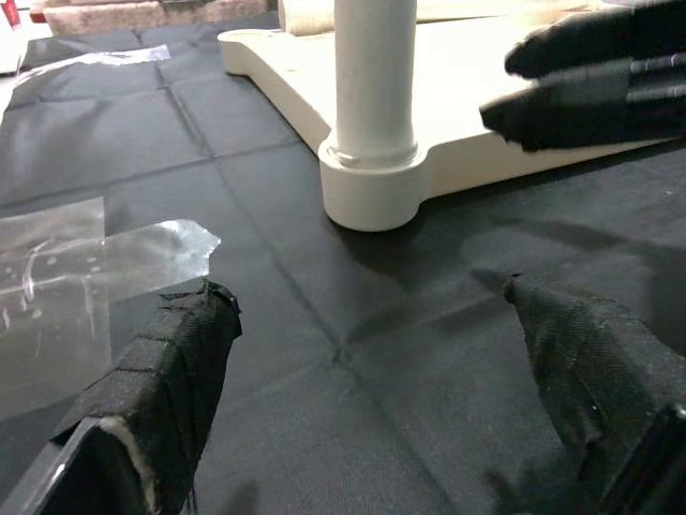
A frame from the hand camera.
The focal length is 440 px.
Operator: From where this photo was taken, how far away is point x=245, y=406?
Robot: 144 millimetres
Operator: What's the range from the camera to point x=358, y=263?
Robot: 205 millimetres
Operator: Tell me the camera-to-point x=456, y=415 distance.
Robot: 140 millimetres
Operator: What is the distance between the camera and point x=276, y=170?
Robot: 286 millimetres
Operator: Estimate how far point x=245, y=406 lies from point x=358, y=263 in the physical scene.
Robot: 86 millimetres
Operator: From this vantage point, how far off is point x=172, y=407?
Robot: 69 millimetres
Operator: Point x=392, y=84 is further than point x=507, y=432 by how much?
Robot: 51 millimetres
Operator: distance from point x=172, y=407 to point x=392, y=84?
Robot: 161 millimetres
